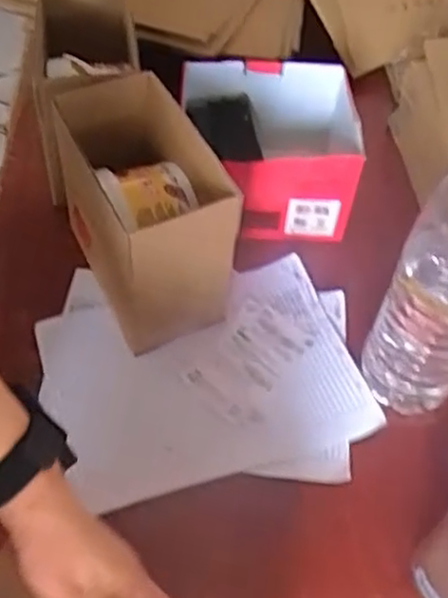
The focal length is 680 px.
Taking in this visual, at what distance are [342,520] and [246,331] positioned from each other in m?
0.20

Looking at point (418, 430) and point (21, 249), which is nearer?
point (418, 430)

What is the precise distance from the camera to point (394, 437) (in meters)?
0.65

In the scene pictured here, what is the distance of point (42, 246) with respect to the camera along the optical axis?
773 millimetres

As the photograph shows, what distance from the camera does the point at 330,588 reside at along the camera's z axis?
0.57 metres

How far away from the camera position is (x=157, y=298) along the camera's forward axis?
2.049 ft

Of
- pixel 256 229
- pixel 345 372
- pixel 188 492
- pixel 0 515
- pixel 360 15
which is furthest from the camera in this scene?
pixel 360 15

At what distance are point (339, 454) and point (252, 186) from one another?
0.28m

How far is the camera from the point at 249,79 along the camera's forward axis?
0.79 meters

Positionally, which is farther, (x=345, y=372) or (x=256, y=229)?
(x=256, y=229)

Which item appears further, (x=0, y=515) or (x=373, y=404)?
(x=373, y=404)

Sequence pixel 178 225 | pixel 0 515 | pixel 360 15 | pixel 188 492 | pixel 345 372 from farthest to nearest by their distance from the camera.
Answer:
1. pixel 360 15
2. pixel 345 372
3. pixel 188 492
4. pixel 178 225
5. pixel 0 515

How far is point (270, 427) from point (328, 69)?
0.40 m

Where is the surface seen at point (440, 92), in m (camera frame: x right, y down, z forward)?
(0.266, -0.255, 0.839)

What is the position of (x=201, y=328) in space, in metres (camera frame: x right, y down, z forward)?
(-0.023, 0.030, 0.696)

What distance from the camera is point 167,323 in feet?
2.17

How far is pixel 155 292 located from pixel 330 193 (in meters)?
0.23

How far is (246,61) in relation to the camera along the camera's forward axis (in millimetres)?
772

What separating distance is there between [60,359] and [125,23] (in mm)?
403

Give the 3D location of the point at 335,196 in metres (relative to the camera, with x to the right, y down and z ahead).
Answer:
(0.117, -0.110, 0.722)

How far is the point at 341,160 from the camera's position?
68.3 cm

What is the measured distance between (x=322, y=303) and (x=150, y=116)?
267 millimetres

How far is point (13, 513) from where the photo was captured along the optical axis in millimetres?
398
